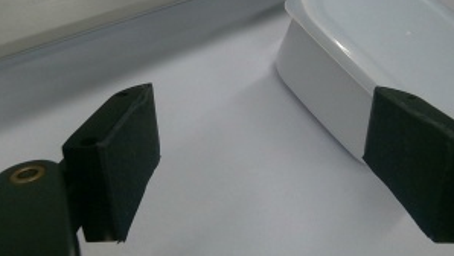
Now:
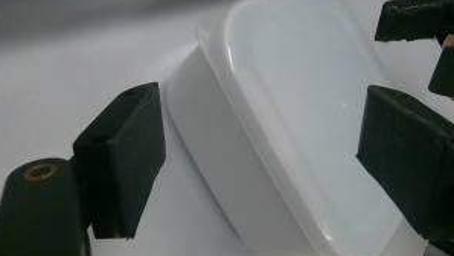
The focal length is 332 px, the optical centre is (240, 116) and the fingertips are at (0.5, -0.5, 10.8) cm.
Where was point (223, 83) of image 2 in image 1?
[314, 36]
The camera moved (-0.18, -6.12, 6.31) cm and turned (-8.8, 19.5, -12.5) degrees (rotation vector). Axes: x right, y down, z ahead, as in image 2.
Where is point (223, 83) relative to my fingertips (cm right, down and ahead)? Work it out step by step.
In image 1: (314, 36)
Lens distortion: small
With the camera's turn undone = (314, 36) rotated by (8.8, -19.5, 12.5) degrees = (223, -11)
Parallax in y = -11 - 83 = -94 px
Pixels from centre = -11 - 116 = -127 px
Depth = (focal length × move down - pixels from centre × move ahead) / parallax = (332 × (-6.12) - (-127) × 6.31) / (-94) = (-2031.84 - (-801.37)) / (-94) = -1230.47 / (-94) = 13.1 cm
Right of the camera = (x - centre x) × depth / focal length = (223 - 240) × 13.1 / 332 = -0.7 cm
Down from the camera = (y - centre y) × depth / focal length = (83 - 116) × 13.1 / 332 = -1.3 cm
From the fingertips = (right, down, depth) - fingertips = (-0.7, -1.3, 13.1) - (0.5, -0.5, 10.8) = (-1.2, -0.8, 2.3) cm
Would closing now pinch that exact spot? no
